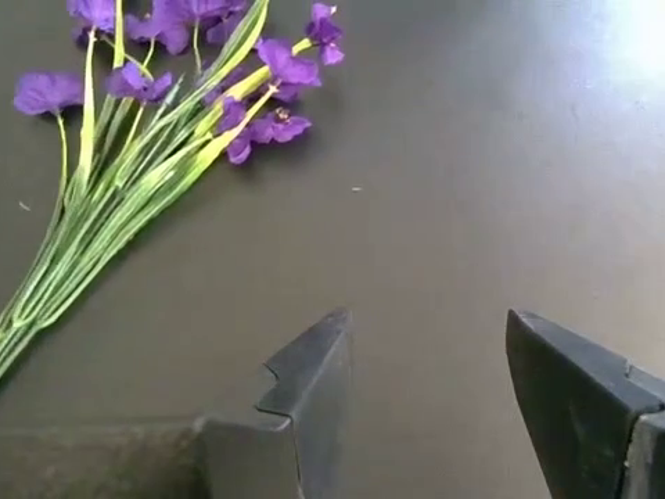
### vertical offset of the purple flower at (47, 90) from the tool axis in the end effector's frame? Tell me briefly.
Move the gripper 52 millimeters up.

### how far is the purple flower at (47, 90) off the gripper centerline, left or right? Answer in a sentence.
Laterally, the purple flower at (47, 90) lies away from the gripper tips by 199 millimeters left.

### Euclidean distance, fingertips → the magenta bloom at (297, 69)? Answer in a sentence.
The distance from the fingertips to the magenta bloom at (297, 69) is 182 millimeters.

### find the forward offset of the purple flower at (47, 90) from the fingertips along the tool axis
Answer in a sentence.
Ignoring sideways offset, the purple flower at (47, 90) is ahead of the fingertips along the gripper's axis by 157 millimeters.

